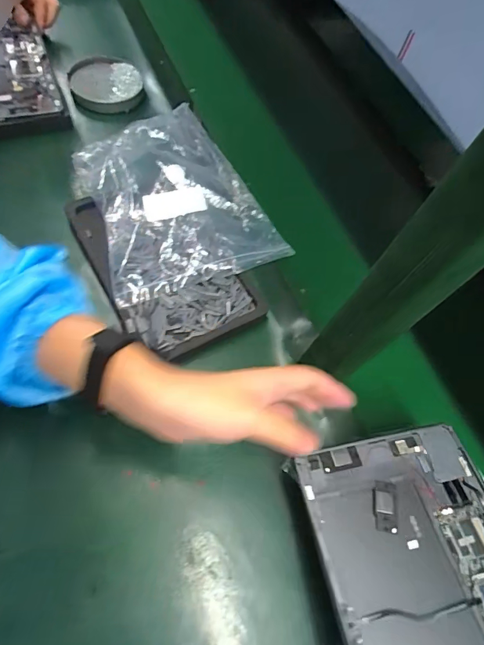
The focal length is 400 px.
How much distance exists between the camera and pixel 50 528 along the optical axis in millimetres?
364

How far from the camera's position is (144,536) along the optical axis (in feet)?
1.214

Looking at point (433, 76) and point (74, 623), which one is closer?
point (74, 623)

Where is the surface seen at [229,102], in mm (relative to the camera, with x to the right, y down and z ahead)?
(-22, -379, 685)

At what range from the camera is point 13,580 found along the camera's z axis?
33.9cm

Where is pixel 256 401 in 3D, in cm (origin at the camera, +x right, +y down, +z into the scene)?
(1.0, 5.3, 26.3)

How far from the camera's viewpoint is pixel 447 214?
224 millimetres

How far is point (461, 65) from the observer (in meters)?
0.835

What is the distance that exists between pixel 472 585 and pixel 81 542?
0.333m

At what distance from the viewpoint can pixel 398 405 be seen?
1.547 feet

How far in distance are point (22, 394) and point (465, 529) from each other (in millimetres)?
379

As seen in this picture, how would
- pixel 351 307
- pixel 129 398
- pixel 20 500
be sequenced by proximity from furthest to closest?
pixel 20 500 > pixel 351 307 > pixel 129 398

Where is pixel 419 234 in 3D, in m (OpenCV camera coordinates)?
(0.110, -0.055, 0.247)

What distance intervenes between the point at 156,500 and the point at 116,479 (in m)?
0.045

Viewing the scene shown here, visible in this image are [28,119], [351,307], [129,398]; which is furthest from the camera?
[28,119]

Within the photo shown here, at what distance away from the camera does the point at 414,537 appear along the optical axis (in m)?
0.333

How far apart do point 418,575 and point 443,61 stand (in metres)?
0.973

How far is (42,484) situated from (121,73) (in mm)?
594

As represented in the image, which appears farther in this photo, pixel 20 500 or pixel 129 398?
pixel 20 500

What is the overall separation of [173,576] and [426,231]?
1.151 feet

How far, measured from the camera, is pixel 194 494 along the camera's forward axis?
0.391 metres

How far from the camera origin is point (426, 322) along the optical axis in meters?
0.626

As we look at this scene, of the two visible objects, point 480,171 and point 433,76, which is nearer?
point 480,171
